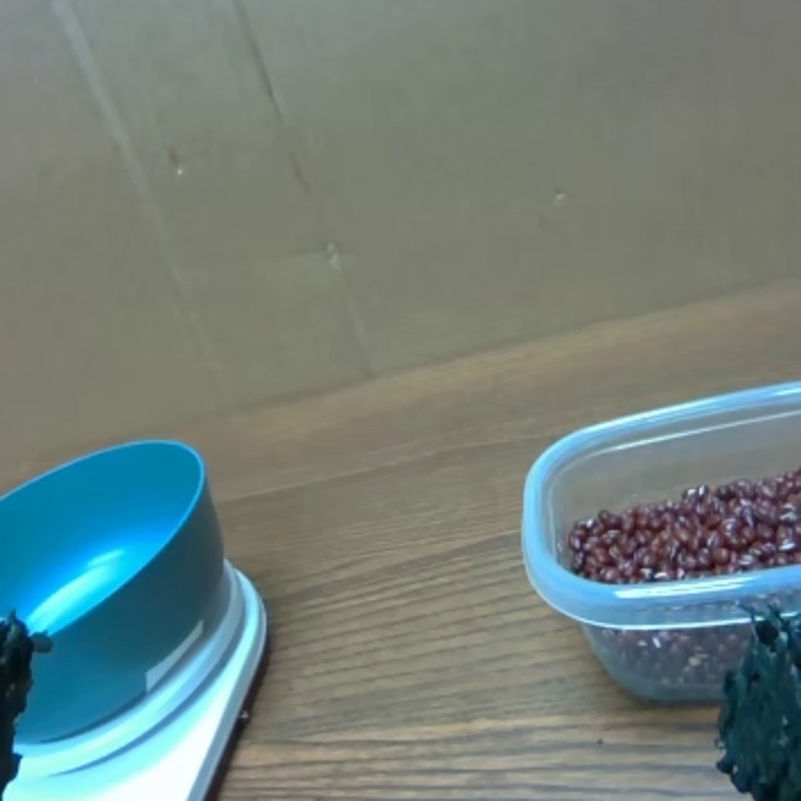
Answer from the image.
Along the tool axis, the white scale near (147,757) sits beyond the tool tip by 5.8 inches.
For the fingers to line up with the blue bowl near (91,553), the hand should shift 6.8 inches to the left.
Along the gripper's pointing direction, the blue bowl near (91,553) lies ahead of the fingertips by 10.7 inches.
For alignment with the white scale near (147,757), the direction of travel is left.
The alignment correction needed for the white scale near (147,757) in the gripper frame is 4.1 inches to the left and 7.9 inches down.
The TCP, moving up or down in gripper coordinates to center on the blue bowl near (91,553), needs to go 7.4 inches down.
